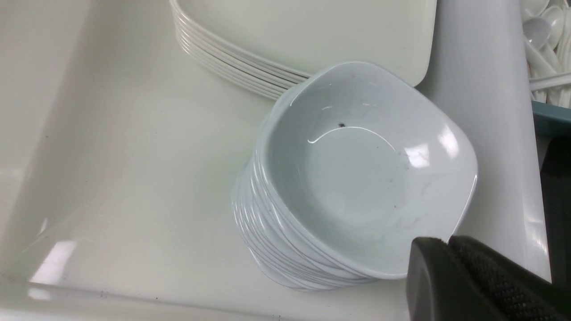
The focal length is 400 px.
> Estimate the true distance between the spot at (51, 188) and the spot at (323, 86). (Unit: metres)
0.239
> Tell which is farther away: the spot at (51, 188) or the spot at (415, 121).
spot at (51, 188)
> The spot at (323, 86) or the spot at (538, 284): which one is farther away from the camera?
spot at (323, 86)
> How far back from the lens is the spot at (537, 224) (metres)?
0.265
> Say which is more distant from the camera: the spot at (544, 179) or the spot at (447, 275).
spot at (544, 179)
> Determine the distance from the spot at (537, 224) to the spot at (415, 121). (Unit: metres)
0.103
